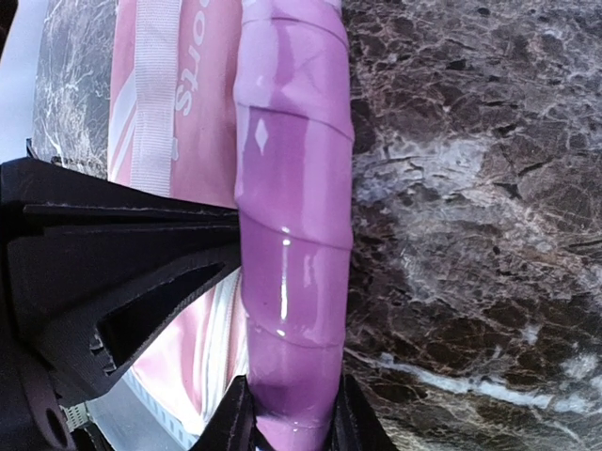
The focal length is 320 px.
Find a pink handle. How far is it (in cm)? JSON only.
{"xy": [292, 88], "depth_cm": 5.8}
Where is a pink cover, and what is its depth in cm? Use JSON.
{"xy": [167, 370], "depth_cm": 15.4}
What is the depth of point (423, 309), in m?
0.09
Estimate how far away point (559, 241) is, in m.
0.06
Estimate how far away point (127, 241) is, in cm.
7.0
